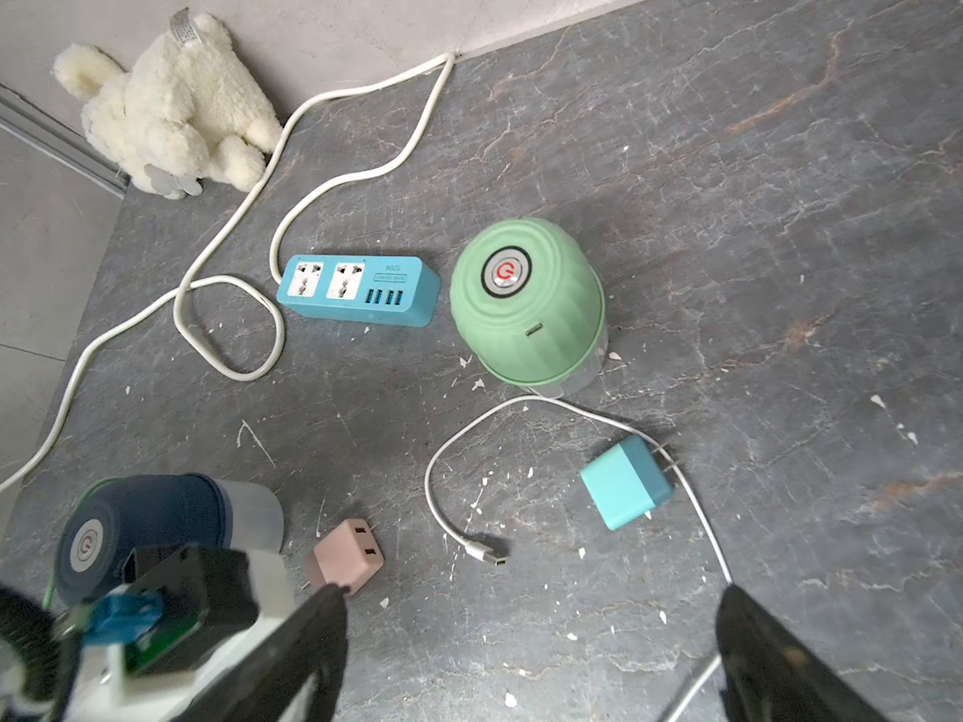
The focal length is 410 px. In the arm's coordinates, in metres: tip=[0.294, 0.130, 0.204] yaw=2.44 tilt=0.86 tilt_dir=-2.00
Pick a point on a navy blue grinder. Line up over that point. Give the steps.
Navy blue grinder: at (149, 529)
Spot straight below the gripper: (627, 556)
Error right in the image ≈ -0.305 m
Error up in the image ≈ 0.013 m
Image right, in the arm's axes = (cos(yaw), sin(yaw)) = (cos(2.44), sin(2.44)) = (-0.764, 0.645)
Image up, in the arm's axes = (-sin(yaw), cos(yaw)) = (-0.645, -0.764)
Move = error right × image right + error up × image up = -0.305 × (-0.764, 0.645) + 0.013 × (-0.645, -0.764) = (0.225, -0.207) m
Goal = tip + move = (0.294, 0.130) + (0.225, -0.207) = (0.519, -0.077) m
Distance to move = √(0.225² + (-0.207)²) = 0.306 m
Already lined up (within 0.02 m)? 0.306 ≥ 0.02, so no
